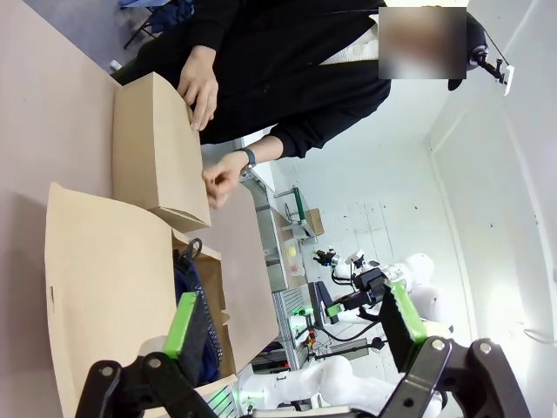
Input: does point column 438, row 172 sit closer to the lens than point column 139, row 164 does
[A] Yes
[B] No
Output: [B]
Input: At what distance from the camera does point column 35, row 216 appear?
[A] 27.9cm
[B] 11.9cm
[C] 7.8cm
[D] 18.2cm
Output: [A]
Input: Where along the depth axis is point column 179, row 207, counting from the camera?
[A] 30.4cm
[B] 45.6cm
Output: [B]
